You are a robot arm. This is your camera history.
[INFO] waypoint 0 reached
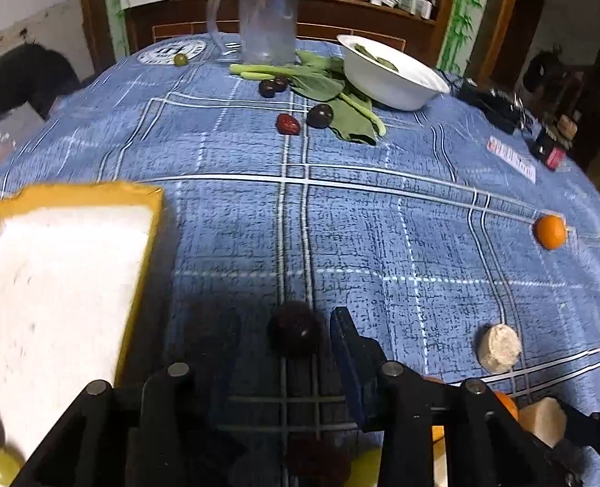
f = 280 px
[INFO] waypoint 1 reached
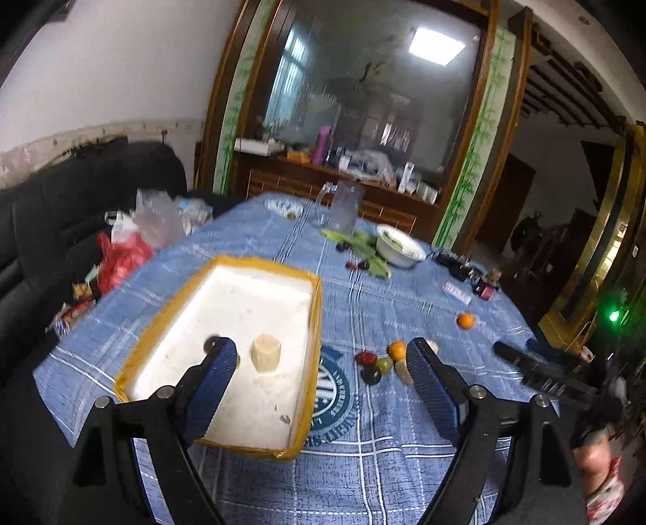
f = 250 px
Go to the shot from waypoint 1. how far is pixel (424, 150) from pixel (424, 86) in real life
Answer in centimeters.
40.2 cm.
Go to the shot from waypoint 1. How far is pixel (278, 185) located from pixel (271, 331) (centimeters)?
115.6 cm.
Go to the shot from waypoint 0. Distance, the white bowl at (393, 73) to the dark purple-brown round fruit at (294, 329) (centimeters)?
26.5 cm.
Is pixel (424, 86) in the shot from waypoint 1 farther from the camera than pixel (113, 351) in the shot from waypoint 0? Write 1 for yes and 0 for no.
1
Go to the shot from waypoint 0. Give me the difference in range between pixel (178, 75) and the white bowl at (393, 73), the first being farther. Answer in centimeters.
7.7 cm.
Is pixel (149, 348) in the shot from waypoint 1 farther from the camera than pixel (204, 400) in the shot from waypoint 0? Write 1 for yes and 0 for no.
1
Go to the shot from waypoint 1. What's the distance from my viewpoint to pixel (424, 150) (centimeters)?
124.2 cm.
